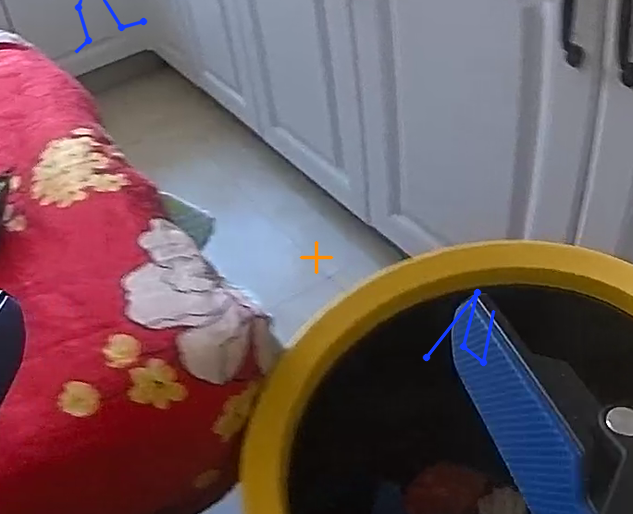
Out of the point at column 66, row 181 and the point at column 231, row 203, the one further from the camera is the point at column 231, row 203.
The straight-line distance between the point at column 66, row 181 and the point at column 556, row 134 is 45.5 centimetres.
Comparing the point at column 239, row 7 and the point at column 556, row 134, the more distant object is the point at column 239, row 7.
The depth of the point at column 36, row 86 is 46.0 centimetres.
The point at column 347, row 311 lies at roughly 32.9 centimetres from the camera.
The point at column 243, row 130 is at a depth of 142.9 centimetres.
